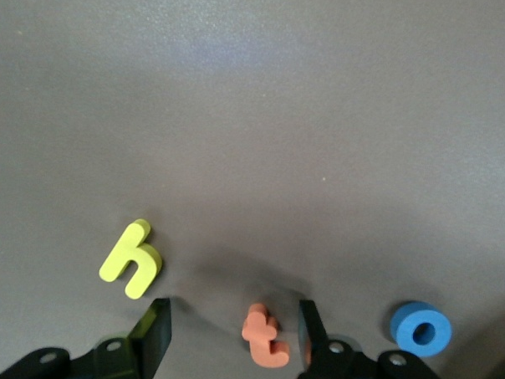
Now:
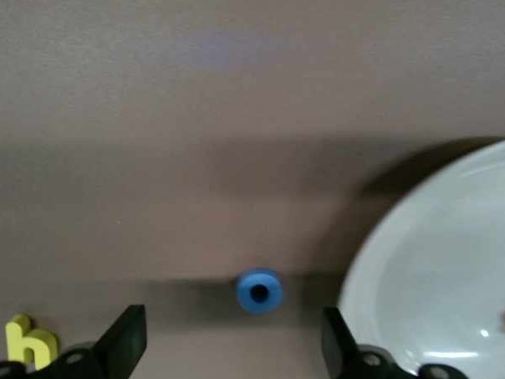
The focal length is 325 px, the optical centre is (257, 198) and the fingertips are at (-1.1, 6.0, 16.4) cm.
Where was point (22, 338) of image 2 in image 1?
[135, 248]
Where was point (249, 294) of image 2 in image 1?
[412, 333]
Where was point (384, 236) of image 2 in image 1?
out of view
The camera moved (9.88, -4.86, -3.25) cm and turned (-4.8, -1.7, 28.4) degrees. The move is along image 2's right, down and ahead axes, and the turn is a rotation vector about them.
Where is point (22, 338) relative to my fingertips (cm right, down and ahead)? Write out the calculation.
Match in image 1: (135, 248)
Lens distortion: small
Corrected for the turn = (135, 248) rotated by (4.8, 1.7, -28.4) degrees = (178, 269)
Disparity in x = 178 - 22 = 156 px
Pixels from centre = 178 - 257 = -79 px
Depth = (focal length * move right - pixels from centre * move ahead) / disparity = (325 * 9.88 - (-79) * (-3.25)) / 156 = (3211 - 256.75) / 156 = 2954.25 / 156 = 18.9 cm
Right of the camera ≈ -13.9 cm
Down from the camera ≈ 8.2 cm
From the fingertips = (right, down, depth) - fingertips = (-13.9, 8.2, 18.9) - (-1.1, 6.0, 16.4) = (-12.8, 2.2, 2.5) cm
If I closed now, would that point be between the fingertips? no
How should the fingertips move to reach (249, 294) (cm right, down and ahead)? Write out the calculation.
Match in image 1: (412, 333)
Lens distortion: small
Corrected for the turn = (412, 333) rotated by (4.8, 1.7, -28.4) degrees = (460, 214)
Disparity in x = 460 - 249 = 211 px
Pixels from centre = 460 - 257 = 203 px
Depth = (focal length * move right - pixels from centre * move ahead) / disparity = (325 * 9.88 - 203 * (-3.25)) / 211 = (3211 - (-659.75)) / 211 = 3870.75 / 211 = 18.3 cm
Right of the camera = (x - centre x) * depth / focal length = (249 - 257) * 18.3 / 325 = -0.5 cm
Down from the camera = (y - centre y) * depth / focal length = (294 - 198) * 18.3 / 325 = 5.4 cm
From the fingertips = (right, down, depth) - fingertips = (-0.5, 5.4, 18.3) - (-1.1, 6.0, 16.4) = (0.6, -0.6, 1.9) cm
If I closed now, would that point be between the fingertips? no
